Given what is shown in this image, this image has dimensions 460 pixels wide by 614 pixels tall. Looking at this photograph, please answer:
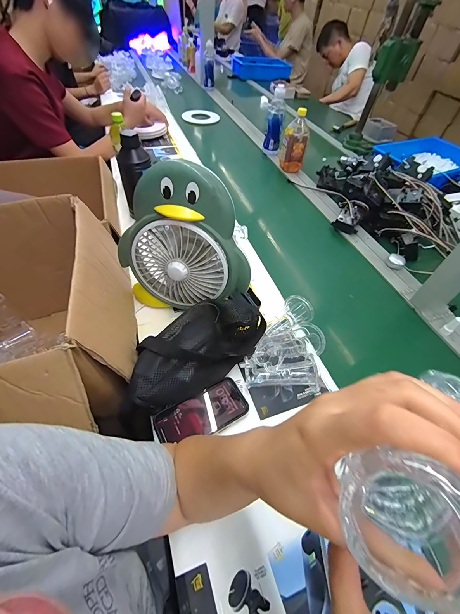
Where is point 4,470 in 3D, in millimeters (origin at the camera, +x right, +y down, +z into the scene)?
(-158, 115, 190)

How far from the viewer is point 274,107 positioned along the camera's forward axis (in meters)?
1.067

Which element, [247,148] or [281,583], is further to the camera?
[247,148]

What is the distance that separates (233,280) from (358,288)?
1.726ft

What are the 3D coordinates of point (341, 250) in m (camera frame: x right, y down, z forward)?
(0.359, -0.181, 0.874)

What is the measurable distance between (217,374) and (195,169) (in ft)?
1.108

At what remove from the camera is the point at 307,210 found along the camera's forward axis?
2.999 feet

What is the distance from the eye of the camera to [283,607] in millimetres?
321

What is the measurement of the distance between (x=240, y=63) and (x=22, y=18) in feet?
5.181

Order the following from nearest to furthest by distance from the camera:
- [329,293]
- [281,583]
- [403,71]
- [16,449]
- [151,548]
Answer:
[16,449], [281,583], [151,548], [329,293], [403,71]

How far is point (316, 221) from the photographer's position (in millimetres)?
894

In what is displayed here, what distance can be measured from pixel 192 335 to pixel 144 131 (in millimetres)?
1057

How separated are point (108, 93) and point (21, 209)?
147.1 cm

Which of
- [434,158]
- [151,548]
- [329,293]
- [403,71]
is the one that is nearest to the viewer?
[151,548]

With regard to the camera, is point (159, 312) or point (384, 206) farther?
point (384, 206)

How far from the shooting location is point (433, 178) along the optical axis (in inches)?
39.02

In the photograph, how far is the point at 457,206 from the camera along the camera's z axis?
0.901 meters

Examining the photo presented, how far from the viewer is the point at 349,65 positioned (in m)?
1.848

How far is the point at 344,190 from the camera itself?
892 millimetres

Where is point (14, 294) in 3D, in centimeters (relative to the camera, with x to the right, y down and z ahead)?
(-52.5, -3.1, 66.0)

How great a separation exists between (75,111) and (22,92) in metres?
0.433

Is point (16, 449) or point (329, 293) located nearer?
point (16, 449)

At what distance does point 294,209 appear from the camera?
0.982m
